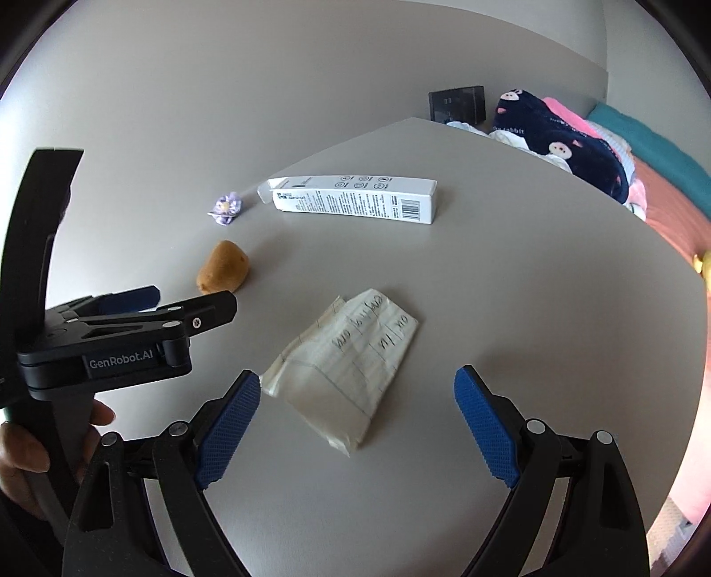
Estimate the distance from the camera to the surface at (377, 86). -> 303 millimeters
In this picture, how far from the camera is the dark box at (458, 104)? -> 388 millimeters
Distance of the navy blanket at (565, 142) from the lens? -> 307 millimeters
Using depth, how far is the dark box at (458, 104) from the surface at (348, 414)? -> 530 millimeters
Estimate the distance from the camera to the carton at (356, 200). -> 207 millimeters
